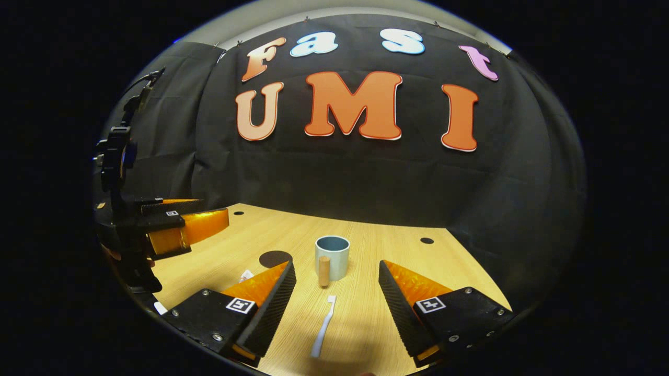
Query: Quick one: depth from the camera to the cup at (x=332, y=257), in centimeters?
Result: 30.4 centimeters.
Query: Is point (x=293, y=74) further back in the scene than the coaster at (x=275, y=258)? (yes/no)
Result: Yes.
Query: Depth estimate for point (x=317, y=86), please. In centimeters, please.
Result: 48.8 centimeters.
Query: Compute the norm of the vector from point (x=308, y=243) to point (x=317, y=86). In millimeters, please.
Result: 614 millimeters.
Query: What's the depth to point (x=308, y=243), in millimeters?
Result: 483 millimeters.
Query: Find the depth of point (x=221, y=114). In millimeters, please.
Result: 601 millimeters.
